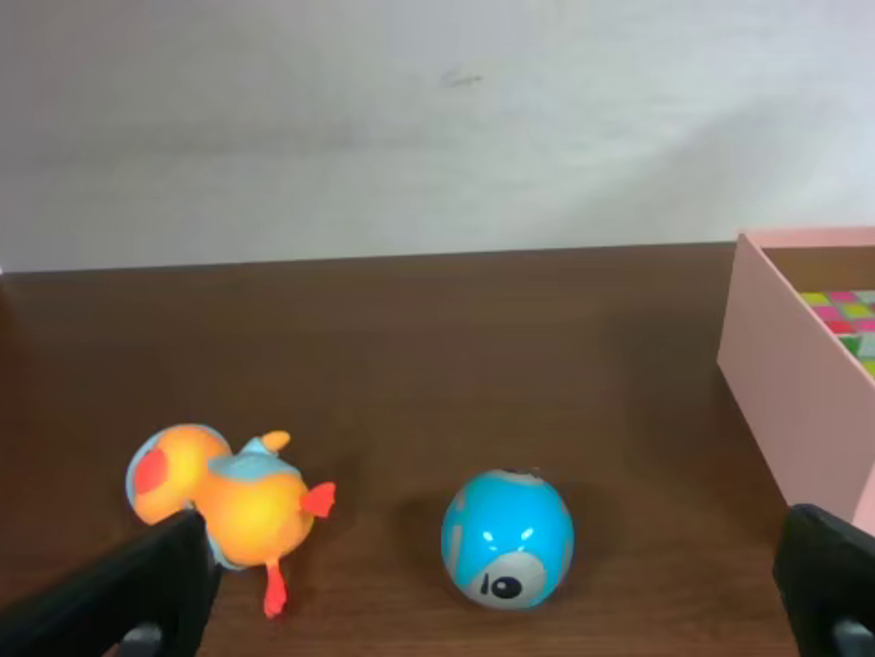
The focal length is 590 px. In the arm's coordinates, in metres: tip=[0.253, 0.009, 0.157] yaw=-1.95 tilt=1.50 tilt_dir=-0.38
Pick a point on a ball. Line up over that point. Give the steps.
Ball: at (507, 537)
Where the gripper would land: below the picture
Error right in the picture ≈ -0.003 m
Error up in the picture ≈ 0.101 m
Picture right, in the arm's axes = (cos(yaw), sin(yaw)) = (cos(-1.95), sin(-1.95)) = (-0.370, -0.929)
Picture up, in the arm's axes = (-sin(yaw), cos(yaw)) = (0.929, -0.370)
Move = error right * picture right + error up * picture up = -0.003 * (-0.370, -0.929) + 0.101 * (0.929, -0.370) = (0.095, -0.035) m
Target = tip + move = (0.253, 0.009) + (0.095, -0.035) = (0.348, -0.026) m
Length of the move = sqrt(0.095^2 + (-0.035)^2) = 0.101 m
Already lined up (within 0.02 m)? 0.101 >= 0.02, so no
